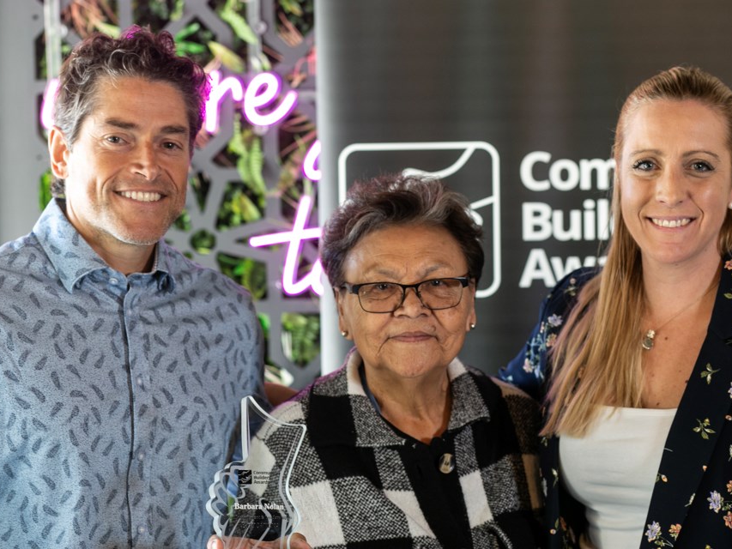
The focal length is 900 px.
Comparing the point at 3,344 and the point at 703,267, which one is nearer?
the point at 3,344

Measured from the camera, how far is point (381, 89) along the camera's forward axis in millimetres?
3382

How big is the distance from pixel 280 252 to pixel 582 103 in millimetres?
1975

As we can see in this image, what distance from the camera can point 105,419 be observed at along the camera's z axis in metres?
2.08

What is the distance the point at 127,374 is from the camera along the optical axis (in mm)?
2132

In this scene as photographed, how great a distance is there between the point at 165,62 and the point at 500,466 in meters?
1.33

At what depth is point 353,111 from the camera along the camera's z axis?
3397mm

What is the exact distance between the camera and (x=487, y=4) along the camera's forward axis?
332 centimetres

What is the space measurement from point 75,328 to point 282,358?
2.71m

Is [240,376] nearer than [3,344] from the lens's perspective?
No

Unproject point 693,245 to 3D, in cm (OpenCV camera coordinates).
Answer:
(83, -7, 226)

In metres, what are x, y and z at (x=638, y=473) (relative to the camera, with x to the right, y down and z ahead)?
(0.67, 0.49, 2.21)

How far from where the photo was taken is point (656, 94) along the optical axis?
2.31 m

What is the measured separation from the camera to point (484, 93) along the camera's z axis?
3346 mm

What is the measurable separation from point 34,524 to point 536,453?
1279mm

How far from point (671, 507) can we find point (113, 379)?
1343 millimetres

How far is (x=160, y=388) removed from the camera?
2.18 meters

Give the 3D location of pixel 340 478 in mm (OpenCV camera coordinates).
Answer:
(-62, 491, 2165)

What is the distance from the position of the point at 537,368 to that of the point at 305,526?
878 mm

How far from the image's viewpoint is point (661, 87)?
7.56 feet

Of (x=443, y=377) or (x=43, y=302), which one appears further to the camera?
(x=443, y=377)
